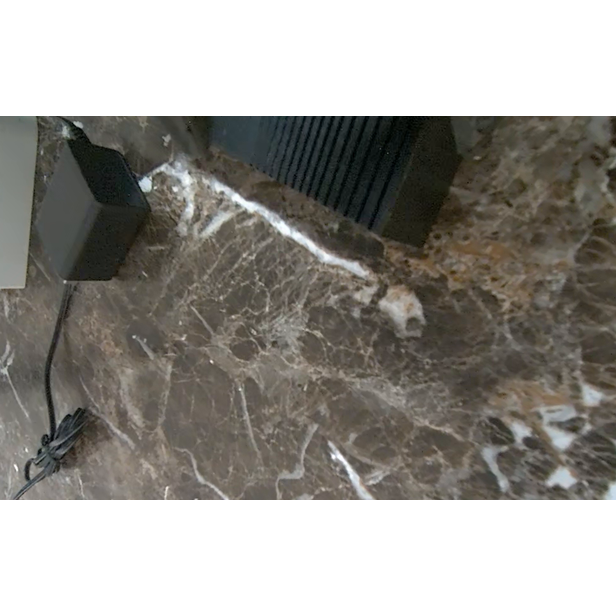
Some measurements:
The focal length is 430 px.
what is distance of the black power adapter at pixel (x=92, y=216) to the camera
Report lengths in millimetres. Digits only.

196

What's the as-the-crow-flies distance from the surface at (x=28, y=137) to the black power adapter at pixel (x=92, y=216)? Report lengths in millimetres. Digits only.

108

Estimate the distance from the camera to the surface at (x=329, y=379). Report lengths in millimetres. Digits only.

153

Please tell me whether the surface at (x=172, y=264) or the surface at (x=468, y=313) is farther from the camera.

surface at (x=172, y=264)

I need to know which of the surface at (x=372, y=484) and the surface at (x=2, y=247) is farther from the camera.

surface at (x=2, y=247)

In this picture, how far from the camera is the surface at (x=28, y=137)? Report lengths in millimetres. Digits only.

265

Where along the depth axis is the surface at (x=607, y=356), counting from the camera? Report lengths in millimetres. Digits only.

102

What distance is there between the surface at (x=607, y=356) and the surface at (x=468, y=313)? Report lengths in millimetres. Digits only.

36

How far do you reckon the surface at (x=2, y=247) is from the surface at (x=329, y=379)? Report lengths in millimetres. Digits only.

236

